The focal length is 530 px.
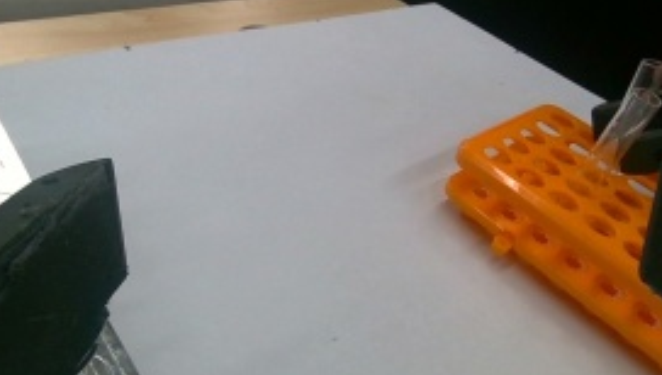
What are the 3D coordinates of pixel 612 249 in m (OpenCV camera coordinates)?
(0.143, 0.031, 0.270)

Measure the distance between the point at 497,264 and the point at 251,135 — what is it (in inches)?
6.98

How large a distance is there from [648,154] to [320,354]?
0.675 feet

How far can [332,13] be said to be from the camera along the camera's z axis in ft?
1.976

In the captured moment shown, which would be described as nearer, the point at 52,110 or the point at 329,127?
the point at 52,110

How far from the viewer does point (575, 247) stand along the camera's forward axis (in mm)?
280

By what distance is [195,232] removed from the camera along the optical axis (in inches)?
11.03

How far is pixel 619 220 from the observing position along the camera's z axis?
30.2cm

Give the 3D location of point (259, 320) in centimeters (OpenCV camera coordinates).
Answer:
(-3.4, 6.2, 24.8)

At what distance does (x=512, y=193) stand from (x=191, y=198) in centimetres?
18.0

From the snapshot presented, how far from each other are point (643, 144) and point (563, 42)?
99.1 cm

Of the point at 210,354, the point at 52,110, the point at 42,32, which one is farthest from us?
the point at 42,32

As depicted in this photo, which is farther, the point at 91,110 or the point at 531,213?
the point at 91,110

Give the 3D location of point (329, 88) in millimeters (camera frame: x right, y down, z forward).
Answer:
(-1, -81, 429)

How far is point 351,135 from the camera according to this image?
385mm

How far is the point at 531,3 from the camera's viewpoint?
120.5cm

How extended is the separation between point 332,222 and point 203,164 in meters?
0.087

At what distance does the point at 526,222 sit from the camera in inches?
12.27

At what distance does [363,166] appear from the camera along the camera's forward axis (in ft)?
1.178

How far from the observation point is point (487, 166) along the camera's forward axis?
30.6 centimetres

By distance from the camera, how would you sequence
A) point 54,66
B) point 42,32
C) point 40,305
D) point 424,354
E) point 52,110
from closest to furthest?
point 40,305
point 424,354
point 52,110
point 54,66
point 42,32

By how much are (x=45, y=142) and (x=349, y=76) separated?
0.246 m

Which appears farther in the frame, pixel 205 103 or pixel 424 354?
pixel 205 103
